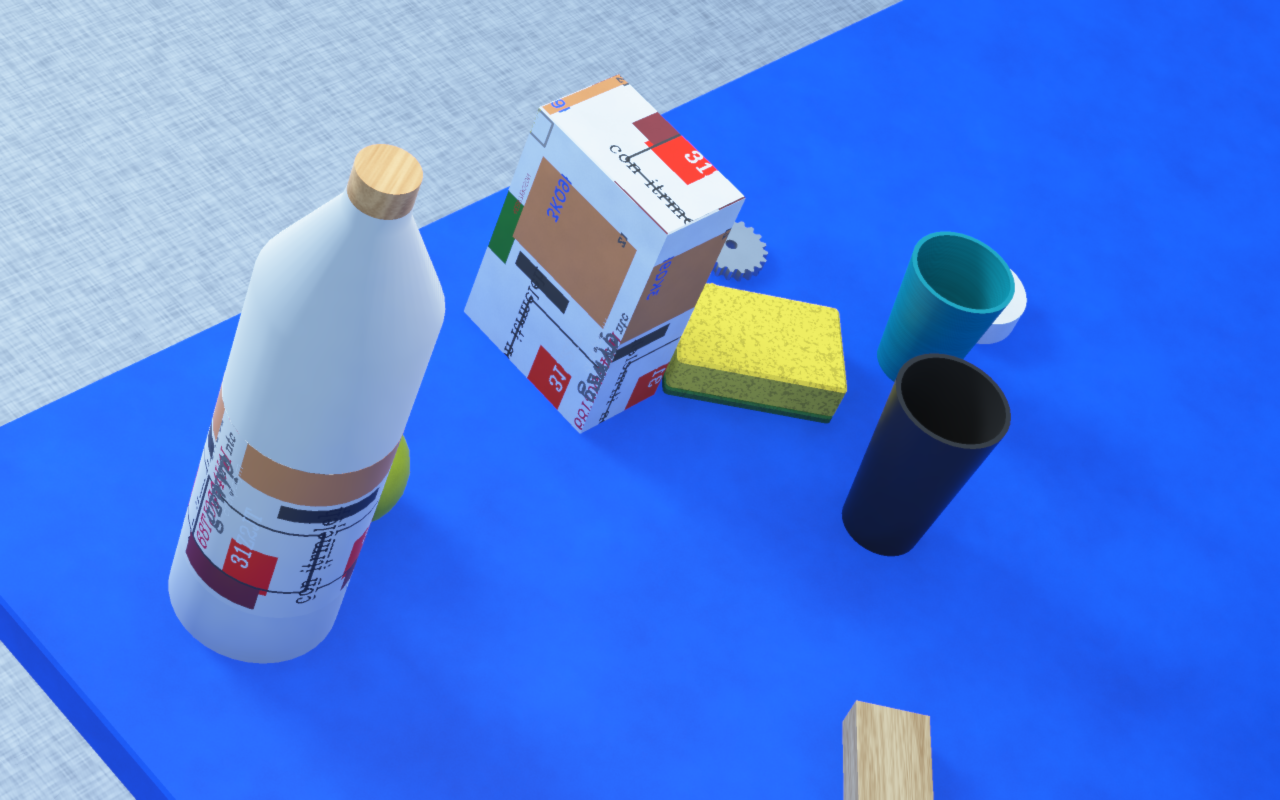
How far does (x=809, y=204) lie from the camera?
164.6 centimetres

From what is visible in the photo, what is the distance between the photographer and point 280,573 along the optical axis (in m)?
1.238

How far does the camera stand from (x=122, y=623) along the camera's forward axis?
1.285 meters

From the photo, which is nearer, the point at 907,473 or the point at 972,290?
the point at 907,473

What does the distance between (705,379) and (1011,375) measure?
22.2cm

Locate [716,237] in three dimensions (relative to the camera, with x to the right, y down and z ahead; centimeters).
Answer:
(4.1, -8.8, 138.8)

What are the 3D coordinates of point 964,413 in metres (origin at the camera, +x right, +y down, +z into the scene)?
(0.182, 0.008, 1.441)

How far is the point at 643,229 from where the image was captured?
4.434 feet

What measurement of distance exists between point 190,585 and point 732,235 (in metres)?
0.467

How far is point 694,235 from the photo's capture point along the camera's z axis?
136.5 cm

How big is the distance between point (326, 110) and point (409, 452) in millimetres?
1510

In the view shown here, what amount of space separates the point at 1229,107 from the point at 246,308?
0.939 metres

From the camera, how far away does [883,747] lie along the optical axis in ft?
4.426

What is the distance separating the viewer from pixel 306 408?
114.9 cm

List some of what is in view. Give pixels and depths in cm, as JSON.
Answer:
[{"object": "bottle", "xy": [309, 417], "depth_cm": 115.3}, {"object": "box", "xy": [601, 251], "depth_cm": 138.3}]

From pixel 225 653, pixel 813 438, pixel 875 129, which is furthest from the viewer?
pixel 875 129

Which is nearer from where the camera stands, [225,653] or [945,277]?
[225,653]

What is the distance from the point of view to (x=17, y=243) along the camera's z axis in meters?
2.552
